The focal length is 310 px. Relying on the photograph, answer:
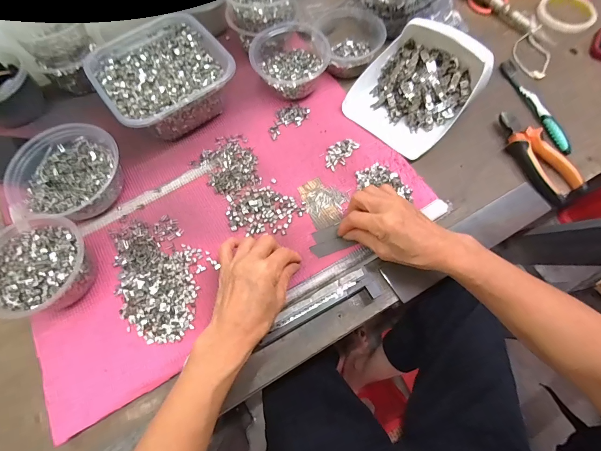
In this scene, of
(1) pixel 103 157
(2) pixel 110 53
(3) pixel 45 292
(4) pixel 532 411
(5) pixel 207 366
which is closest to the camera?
(5) pixel 207 366

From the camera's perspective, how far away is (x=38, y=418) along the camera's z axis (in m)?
0.34

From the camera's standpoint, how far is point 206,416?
26.8 cm

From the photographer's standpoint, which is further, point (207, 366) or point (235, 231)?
point (235, 231)

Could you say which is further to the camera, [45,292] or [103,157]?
[103,157]

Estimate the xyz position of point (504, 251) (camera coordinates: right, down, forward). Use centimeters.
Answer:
(63.4, 8.1, 95.7)

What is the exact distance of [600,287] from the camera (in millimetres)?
425

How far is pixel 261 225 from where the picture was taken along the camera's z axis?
1.339ft

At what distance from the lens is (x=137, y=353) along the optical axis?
13.95 inches

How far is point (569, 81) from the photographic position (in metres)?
0.50

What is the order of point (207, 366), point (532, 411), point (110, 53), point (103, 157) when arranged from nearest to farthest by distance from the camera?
point (207, 366) → point (103, 157) → point (110, 53) → point (532, 411)

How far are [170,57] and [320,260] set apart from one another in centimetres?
38.6

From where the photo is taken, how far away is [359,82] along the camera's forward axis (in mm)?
482

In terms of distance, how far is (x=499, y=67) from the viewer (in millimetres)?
520

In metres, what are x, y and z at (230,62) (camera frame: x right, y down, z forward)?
(-0.097, -0.227, 0.428)

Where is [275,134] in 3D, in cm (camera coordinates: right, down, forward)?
(-3.8, -13.8, 46.7)

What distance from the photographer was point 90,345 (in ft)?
1.17

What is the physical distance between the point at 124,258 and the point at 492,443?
0.56m

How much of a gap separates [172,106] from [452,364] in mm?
580

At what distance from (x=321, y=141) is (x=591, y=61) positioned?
1.621ft

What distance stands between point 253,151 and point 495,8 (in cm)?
52.8

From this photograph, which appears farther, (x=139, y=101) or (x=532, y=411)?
(x=532, y=411)

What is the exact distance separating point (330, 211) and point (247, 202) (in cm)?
11.4
